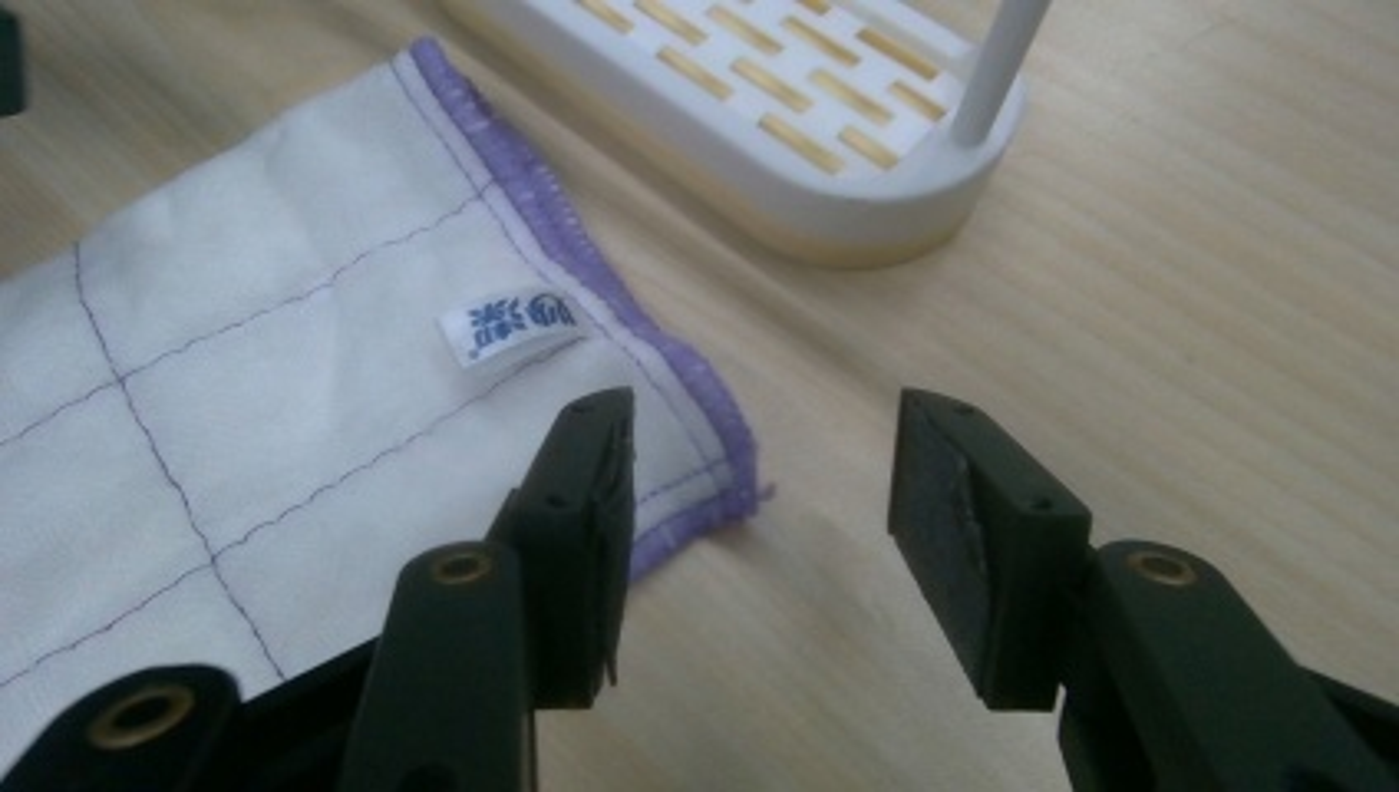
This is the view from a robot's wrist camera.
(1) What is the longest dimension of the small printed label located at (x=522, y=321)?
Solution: approx. 2.7 cm
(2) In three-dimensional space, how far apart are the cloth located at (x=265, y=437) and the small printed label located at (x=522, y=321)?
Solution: approx. 5.9 cm
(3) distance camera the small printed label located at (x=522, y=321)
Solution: approx. 14.6 cm
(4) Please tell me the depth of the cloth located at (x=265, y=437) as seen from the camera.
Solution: approx. 14.8 cm
